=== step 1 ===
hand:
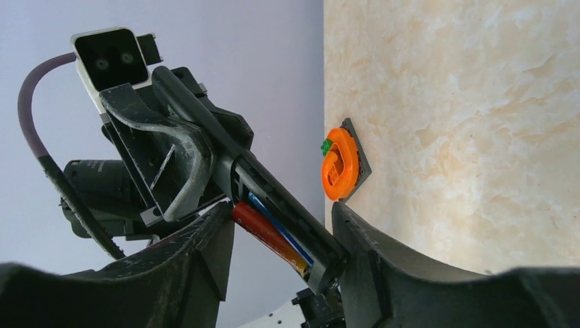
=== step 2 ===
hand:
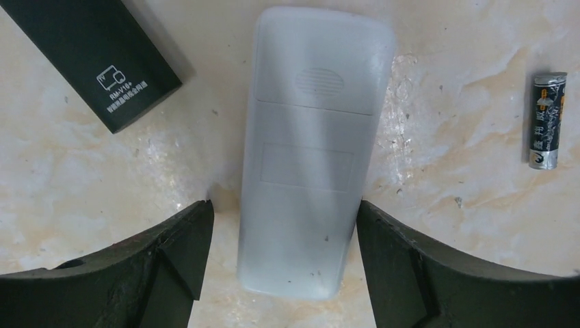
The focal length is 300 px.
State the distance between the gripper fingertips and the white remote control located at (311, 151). Measured at the fingertips, my distance to the white remote control located at (311, 151) is 4 cm.
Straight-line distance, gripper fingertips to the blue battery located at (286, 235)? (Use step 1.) The blue battery located at (286, 235) sits 3 cm from the gripper's fingertips.
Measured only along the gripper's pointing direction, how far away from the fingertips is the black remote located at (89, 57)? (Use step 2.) The forward distance from the fingertips along the approach axis to the black remote located at (89, 57) is 3 cm.
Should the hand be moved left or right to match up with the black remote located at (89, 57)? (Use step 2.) With the gripper as reference, the black remote located at (89, 57) sits to the left.
